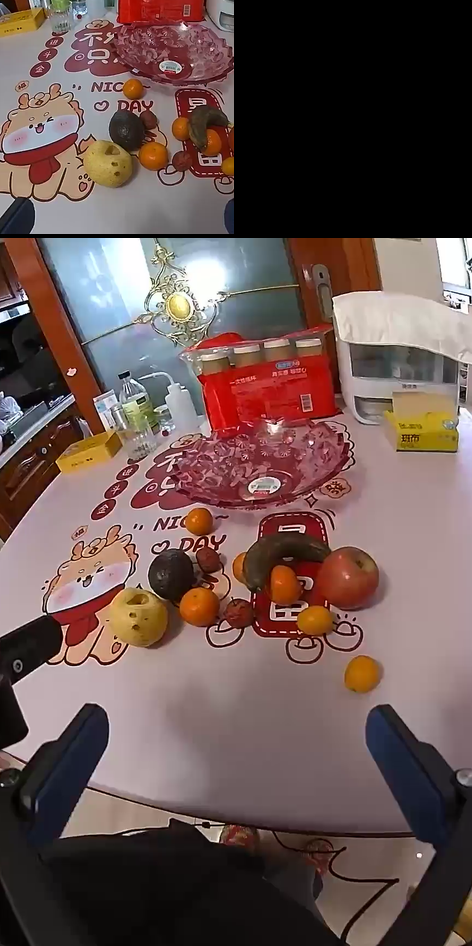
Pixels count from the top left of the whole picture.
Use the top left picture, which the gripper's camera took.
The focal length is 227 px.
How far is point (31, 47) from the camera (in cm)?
60.4
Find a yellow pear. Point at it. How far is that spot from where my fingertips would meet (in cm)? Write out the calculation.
Where the fingertips would meet: pixel (126, 194), depth ≈ 13.1 cm
Yellow pear: pixel (107, 164), depth ≈ 30.4 cm
Forward = object depth - fingertip depth = 30.4 - 13.1 = 17.3 cm
Right of the fingertips ≈ -2.5 cm
Down from the fingertips ≈ 0.4 cm
Straight-line distance = √(forward² + right² + down²) = √(17.3² + (-2.5)² + 0.4²) = 17.5 cm
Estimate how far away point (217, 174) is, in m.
0.352
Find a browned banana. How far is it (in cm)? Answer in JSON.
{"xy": [203, 123], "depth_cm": 34.4}
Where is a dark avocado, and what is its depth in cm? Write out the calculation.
Location: (126, 129)
Edges: (111, 119), (143, 140)
Size in the image = √((143 - 111)² + (140 - 119)²) = 38 px
True size ≈ 6.2 cm
Distance = focal length × true size / size in the image = 227 × 6.2 / 38 = 37.0 cm
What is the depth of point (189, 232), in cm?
29.9
